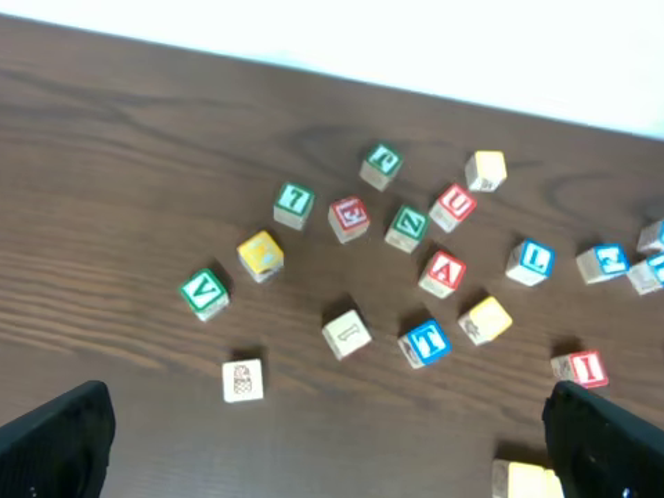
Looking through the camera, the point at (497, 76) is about 20 in away.
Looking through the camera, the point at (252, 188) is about 18 in away.
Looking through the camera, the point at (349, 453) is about 15 in away.
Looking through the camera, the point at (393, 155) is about 18 in away.
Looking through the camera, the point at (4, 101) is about 18 in away.
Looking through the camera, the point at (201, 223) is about 17 in away.
